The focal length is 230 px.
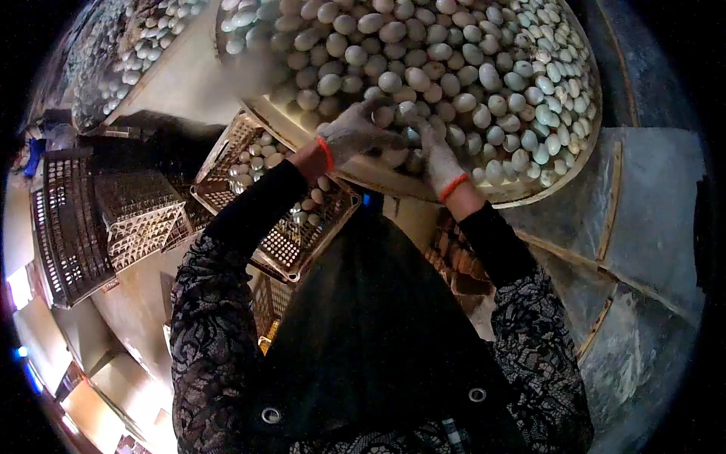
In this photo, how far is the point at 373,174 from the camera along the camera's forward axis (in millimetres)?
366

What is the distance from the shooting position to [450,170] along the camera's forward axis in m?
0.308

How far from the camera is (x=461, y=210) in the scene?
0.316 m

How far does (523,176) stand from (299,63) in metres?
0.494

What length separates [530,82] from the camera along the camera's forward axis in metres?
0.307

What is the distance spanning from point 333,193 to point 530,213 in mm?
691

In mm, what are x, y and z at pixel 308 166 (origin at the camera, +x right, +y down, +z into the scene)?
(-62, -82, 275)

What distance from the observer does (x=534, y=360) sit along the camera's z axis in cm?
14.5

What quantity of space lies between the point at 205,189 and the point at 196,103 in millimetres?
350

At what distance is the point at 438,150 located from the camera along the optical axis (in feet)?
1.006

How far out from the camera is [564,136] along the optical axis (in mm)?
333

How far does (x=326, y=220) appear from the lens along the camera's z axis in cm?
77.9

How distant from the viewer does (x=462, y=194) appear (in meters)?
0.310

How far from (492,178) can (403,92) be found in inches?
9.22

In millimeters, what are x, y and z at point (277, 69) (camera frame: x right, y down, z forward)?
(-149, -300, 327)

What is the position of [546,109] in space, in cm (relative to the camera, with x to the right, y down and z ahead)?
(39.6, -26.0, 31.4)

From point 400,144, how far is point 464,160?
6.16 inches

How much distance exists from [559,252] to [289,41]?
950 mm
